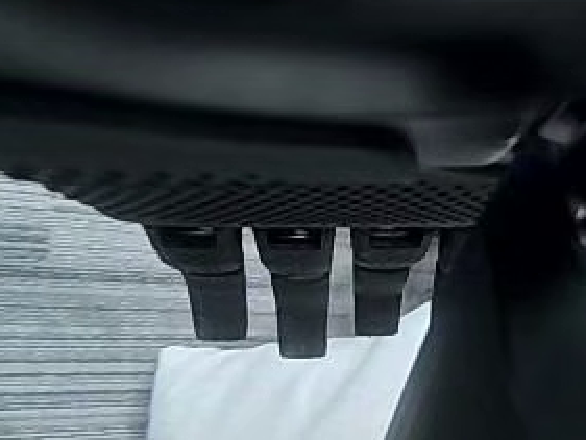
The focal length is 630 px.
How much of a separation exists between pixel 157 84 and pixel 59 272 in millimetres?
588

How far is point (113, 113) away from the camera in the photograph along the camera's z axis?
6.2 cm

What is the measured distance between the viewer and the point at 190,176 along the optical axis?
0.239 feet

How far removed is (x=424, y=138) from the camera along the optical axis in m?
0.065

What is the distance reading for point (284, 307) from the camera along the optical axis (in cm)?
15.1

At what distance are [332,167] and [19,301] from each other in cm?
58.8

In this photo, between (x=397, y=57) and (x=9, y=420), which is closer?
(x=397, y=57)

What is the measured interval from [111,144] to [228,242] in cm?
6.1

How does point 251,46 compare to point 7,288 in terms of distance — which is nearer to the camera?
point 251,46

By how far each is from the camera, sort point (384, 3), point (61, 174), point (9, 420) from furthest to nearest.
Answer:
point (9, 420) → point (61, 174) → point (384, 3)

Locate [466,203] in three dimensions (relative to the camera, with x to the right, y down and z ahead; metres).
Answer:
(0.023, -0.002, 0.084)

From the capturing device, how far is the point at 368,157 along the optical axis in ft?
0.217

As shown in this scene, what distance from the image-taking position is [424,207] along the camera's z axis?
8.4 centimetres

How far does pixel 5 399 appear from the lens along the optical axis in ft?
1.857

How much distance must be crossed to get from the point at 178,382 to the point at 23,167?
524 millimetres

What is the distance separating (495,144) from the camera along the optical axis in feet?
0.226

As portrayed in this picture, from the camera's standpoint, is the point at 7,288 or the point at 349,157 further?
the point at 7,288

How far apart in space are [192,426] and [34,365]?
0.152m

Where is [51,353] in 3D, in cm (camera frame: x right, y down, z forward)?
(-21.4, 12.1, 58.4)

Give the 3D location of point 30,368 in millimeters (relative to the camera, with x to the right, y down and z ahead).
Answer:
(-230, 132, 578)

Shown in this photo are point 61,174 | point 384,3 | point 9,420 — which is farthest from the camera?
point 9,420

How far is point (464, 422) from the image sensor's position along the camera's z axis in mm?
73
